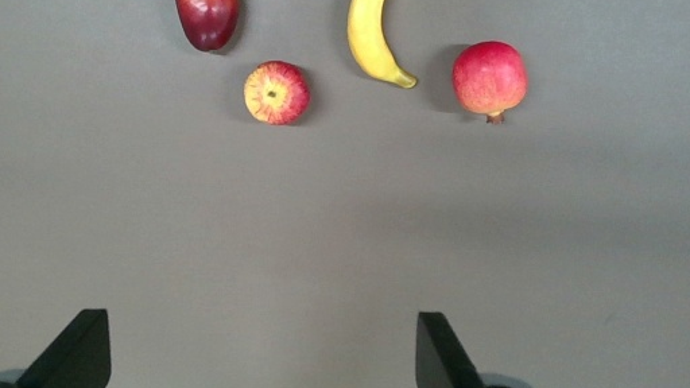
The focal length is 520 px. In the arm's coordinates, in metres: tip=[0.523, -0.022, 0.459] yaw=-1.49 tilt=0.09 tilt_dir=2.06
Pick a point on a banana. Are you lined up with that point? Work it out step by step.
Banana: at (367, 42)
Where the gripper would land: (318, 146)
Offset right in the picture ~ 0.055 m
Offset up in the picture ~ 0.118 m
Picture right, in the arm's axes = (cos(yaw), sin(yaw)) = (cos(-1.49), sin(-1.49)) = (0.081, -0.997)
Picture up, in the arm's axes = (-sin(yaw), cos(yaw)) = (0.997, 0.081)
Move = offset right * picture right + offset up * picture up = 0.055 * (0.081, -0.997) + 0.118 * (0.997, 0.081) = (0.122, -0.045) m
Target = tip + move = (0.523, -0.022) + (0.122, -0.045) = (0.645, -0.067) m
Distance to move = sqrt(0.122**2 + (-0.045)**2) = 0.130 m
Lined up (within 0.02 m)? 0.130 >= 0.02, so no
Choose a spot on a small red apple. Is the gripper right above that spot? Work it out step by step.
Small red apple: at (274, 89)
Where the gripper would land: (318, 146)
Offset right in the picture ~ -0.045 m
Offset up in the picture ~ 0.069 m
Picture right, in the arm's axes = (cos(yaw), sin(yaw)) = (cos(-1.49), sin(-1.49)) = (0.081, -0.997)
Picture up, in the arm's axes = (-sin(yaw), cos(yaw)) = (0.997, 0.081)
Move = offset right * picture right + offset up * picture up = -0.045 * (0.081, -0.997) + 0.069 * (0.997, 0.081) = (0.065, 0.050) m
Target = tip + move = (0.523, -0.022) + (0.065, 0.050) = (0.588, 0.028) m
Distance to move = sqrt(0.065**2 + 0.050**2) = 0.082 m
Lined up (within 0.02 m)? 0.082 >= 0.02, so no
